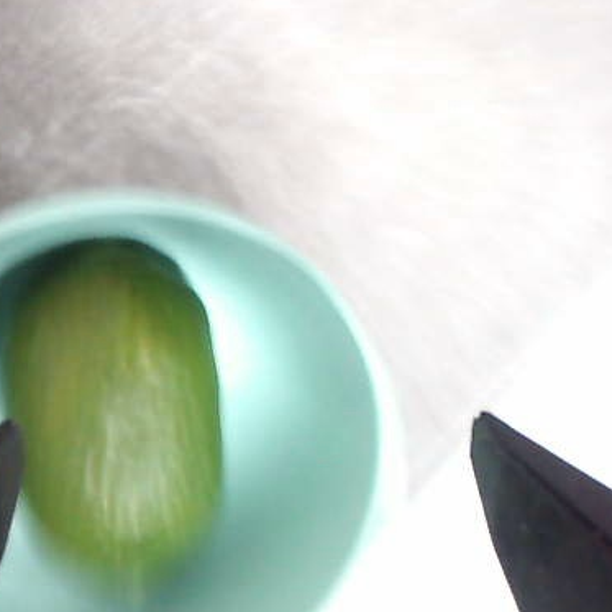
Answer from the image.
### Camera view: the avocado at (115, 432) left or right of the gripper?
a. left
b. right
a

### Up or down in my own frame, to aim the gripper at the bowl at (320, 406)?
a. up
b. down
b

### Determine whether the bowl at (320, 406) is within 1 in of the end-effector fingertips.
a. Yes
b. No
b

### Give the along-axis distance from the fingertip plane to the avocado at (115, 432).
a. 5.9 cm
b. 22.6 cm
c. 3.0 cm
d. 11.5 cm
c

